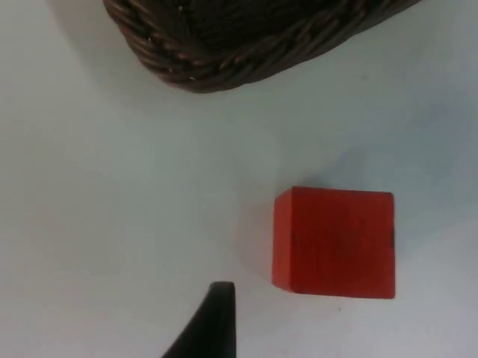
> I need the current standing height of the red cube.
about 5.2 centimetres
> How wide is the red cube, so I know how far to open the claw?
about 6.1 centimetres
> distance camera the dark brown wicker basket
about 19.4 centimetres
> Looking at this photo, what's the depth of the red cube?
about 20.6 centimetres
